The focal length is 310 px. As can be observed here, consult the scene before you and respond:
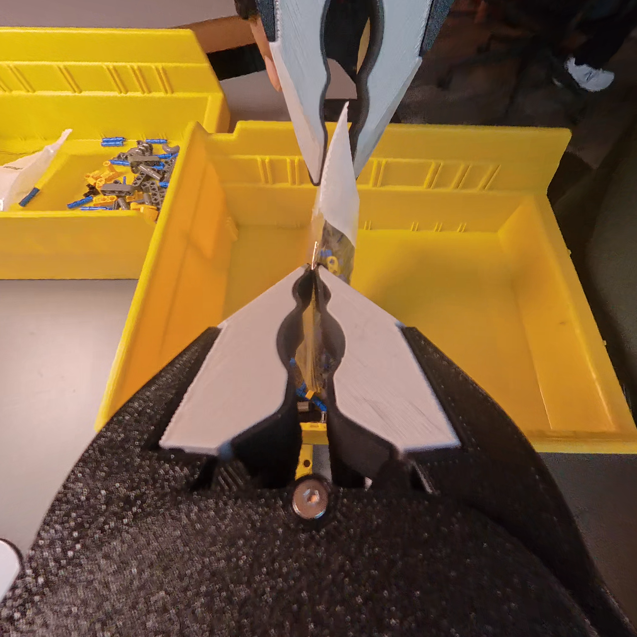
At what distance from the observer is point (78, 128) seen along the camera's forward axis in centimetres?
33.8

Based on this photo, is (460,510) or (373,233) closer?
(460,510)

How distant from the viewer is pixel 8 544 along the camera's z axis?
207 millimetres

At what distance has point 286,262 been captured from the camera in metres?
0.292

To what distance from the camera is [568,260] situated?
0.237 metres

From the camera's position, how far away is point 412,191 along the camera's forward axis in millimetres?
264

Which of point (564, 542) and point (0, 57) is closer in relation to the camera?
point (564, 542)

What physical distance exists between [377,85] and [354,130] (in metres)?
0.021

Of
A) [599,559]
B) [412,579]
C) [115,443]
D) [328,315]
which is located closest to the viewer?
[412,579]

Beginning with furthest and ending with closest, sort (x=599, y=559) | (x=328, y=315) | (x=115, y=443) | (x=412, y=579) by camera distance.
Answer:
(x=599, y=559) > (x=328, y=315) > (x=115, y=443) > (x=412, y=579)

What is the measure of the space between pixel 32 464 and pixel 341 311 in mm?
264

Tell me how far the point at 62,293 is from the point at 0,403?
9.5cm

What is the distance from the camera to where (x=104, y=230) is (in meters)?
0.203

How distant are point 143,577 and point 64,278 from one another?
12.48 inches

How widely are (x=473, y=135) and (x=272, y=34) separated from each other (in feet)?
0.551

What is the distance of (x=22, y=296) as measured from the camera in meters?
0.278

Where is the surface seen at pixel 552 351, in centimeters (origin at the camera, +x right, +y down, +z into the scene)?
(17.8, 2.3, 23.6)

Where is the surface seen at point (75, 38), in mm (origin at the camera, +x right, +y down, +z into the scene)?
(-218, -254, 267)

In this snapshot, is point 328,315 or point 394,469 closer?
point 394,469

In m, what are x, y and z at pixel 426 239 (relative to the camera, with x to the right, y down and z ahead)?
(0.107, -0.080, 0.303)

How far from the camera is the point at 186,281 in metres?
0.212

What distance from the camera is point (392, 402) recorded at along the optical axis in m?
0.075

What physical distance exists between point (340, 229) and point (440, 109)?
1722 millimetres
